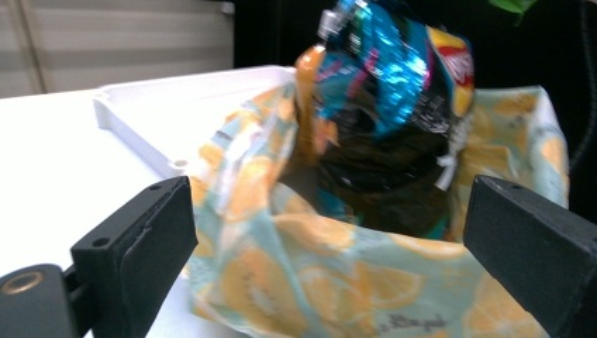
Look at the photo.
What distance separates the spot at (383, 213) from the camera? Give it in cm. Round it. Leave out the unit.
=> 16
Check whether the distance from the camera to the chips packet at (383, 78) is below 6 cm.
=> no
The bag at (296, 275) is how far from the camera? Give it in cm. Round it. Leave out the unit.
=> 14
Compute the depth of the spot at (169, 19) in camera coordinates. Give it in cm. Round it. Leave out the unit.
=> 154
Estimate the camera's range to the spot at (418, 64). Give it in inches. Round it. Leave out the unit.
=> 5
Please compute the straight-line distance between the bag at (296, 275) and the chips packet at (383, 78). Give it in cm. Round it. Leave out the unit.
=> 10
